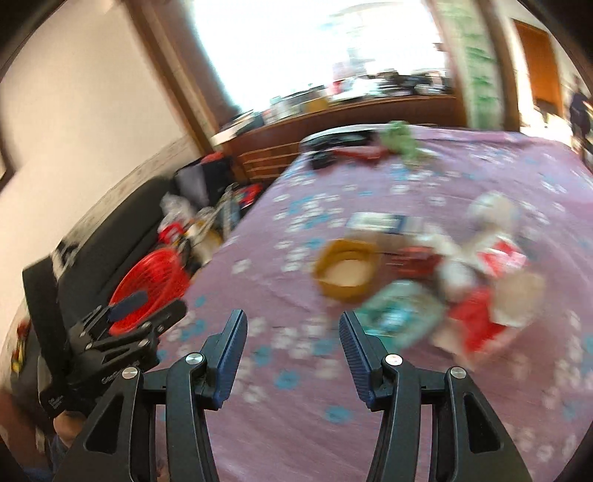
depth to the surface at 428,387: 0.061 m.
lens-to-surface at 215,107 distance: 1.083 m.
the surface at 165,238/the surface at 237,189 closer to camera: The surface at 165,238.
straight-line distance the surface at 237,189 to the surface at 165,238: 0.498 m.
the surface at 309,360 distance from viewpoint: 0.202 m.
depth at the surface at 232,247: 0.388 m.
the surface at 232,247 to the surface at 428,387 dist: 0.367 m.
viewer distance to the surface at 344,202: 0.369 m.
